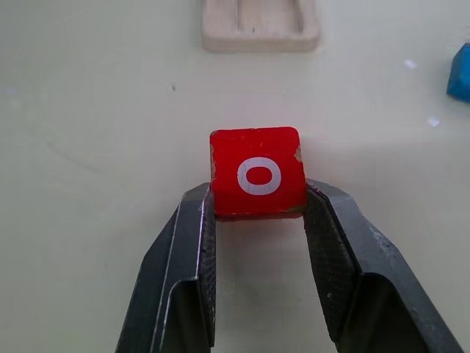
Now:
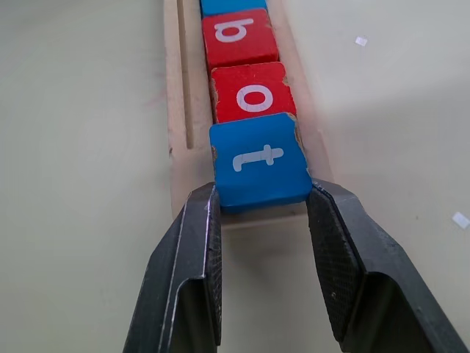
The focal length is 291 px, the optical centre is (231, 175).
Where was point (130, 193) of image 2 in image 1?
[173, 35]
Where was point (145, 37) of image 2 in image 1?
out of view
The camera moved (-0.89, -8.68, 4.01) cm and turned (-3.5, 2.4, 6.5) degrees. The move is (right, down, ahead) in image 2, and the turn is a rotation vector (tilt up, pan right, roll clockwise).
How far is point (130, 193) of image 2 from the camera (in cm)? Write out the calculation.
Match in image 1: (173, 35)
Lens distortion: small
Without the rotation = (173, 35) rotated by (3.5, -2.4, -6.5) degrees = (141, 19)
Shift in y = 19 − 193 = -174 px
Pixels from centre = 19 − 175 = -156 px
Depth = (focal length × move down − pixels from centre × move ahead) / shift = (291 × (-8.68) − (-156) × 4.01) / (-174) = (-2525.88 − (-625.56)) / (-174) = -1900.32 / (-174) = 10.9 cm
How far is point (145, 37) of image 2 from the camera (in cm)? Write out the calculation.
Match in image 1: out of view, so can't triangulate
Depth ≈ 13.8 cm
